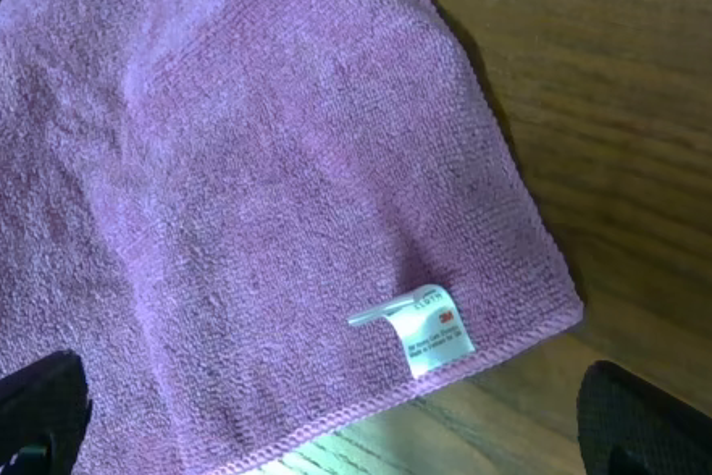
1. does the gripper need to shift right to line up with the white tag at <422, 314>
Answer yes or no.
Yes
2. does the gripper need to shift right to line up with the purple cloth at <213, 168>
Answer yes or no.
No
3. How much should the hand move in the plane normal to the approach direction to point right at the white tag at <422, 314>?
Go 2.7 cm right and 2.0 cm down.
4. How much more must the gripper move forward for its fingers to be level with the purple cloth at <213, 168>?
It's 10.1 cm.
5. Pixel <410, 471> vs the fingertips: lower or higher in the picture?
In the picture, pixel <410, 471> appears lower than the fingertips.
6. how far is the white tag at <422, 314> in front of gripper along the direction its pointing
It's 5.4 cm.
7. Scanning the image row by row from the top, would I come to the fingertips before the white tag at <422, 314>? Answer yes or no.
No.
